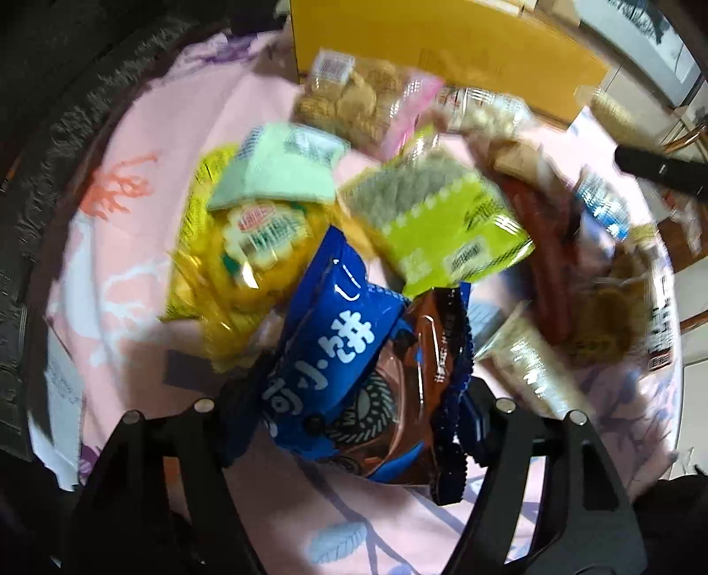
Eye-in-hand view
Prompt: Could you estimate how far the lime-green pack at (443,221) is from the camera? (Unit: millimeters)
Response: 139 mm

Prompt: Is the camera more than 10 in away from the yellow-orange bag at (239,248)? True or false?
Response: False

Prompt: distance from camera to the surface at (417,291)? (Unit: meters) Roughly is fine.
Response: 0.14 m

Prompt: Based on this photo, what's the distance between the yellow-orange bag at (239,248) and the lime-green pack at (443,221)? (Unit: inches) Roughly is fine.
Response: 4 in

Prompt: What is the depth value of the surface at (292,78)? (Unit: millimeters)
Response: 226 mm

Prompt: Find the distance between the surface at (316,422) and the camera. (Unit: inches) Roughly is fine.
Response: 3 in

